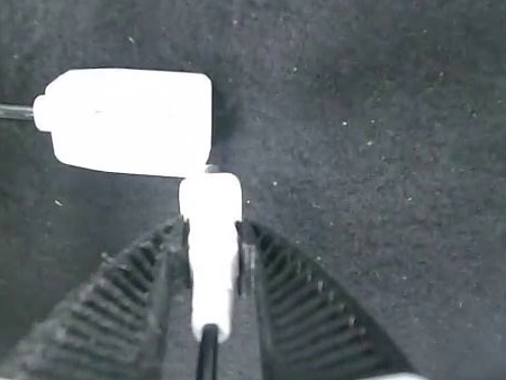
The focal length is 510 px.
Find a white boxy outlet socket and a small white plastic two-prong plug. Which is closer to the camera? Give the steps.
White boxy outlet socket: pixel (128, 121), depth ≈ 15.2 cm
Small white plastic two-prong plug: pixel (210, 204), depth ≈ 12.3 cm
Depths: 12.3 < 15.2
Answer: small white plastic two-prong plug
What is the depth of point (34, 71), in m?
0.167
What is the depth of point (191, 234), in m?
0.122
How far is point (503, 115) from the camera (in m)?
0.164
